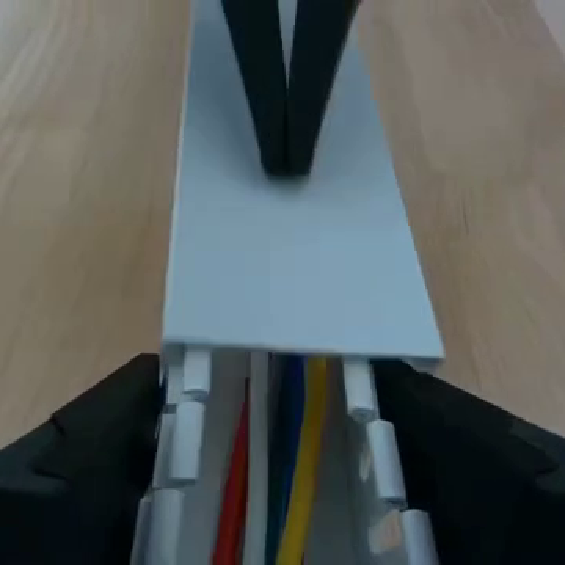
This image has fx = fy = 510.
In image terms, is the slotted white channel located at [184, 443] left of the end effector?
yep

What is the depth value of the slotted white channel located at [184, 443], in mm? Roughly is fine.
78 mm

